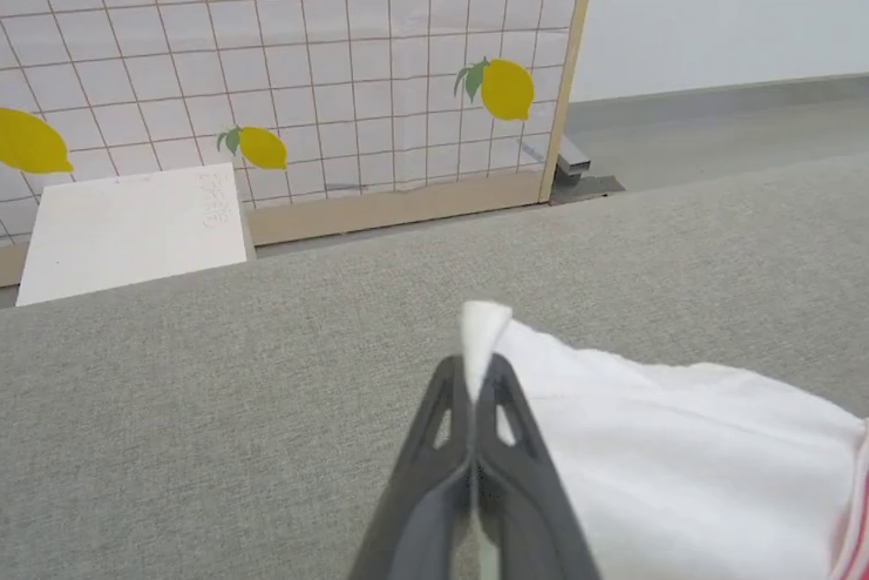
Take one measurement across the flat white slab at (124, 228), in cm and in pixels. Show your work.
Actual span: about 22.4 cm
Opposite edges: (29, 247), (240, 206)
Span in pixels = sqrt((240 - 29)^2 + (247 - 206)^2) = 215 px
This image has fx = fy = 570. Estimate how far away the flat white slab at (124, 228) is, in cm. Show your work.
Depth = focal length * actual span / span in pixels = 570 * 22.4 / 215 = 59.4 cm
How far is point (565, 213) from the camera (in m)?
0.33
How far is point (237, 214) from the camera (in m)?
0.64
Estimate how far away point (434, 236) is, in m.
0.31
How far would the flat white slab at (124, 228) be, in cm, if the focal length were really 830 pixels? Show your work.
Depth = focal length * actual span / span in pixels = 830 * 22.4 / 215 = 86.5 cm
